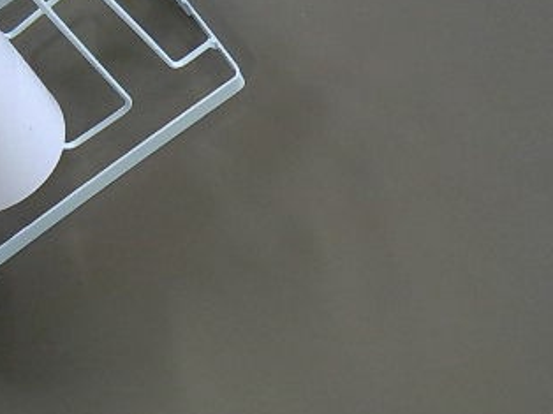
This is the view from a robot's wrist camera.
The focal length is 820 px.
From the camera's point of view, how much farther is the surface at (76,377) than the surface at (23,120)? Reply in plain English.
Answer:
0.079 metres, approximately.
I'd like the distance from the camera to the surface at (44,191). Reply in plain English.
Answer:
Close to 0.459 metres.
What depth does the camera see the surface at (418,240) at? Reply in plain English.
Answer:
Around 0.420 metres.
